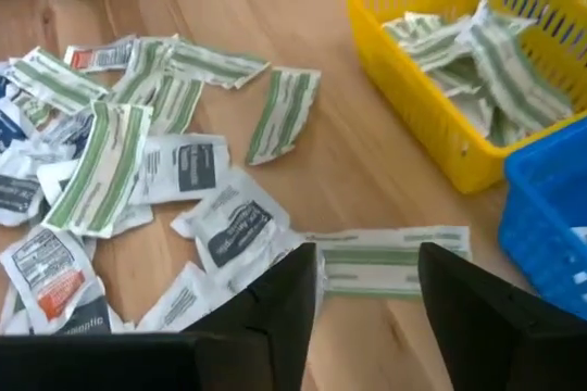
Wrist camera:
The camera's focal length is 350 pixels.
With pixel x increasing to the right, is the white packet seen at x=186, y=158's x-coordinate minus the image centre's x negative or positive?
Answer:
Negative
A crop window starts centred on the image; to bring it closer to the white packet seen at x=186, y=158, should it slide right or left?
Answer:
Left
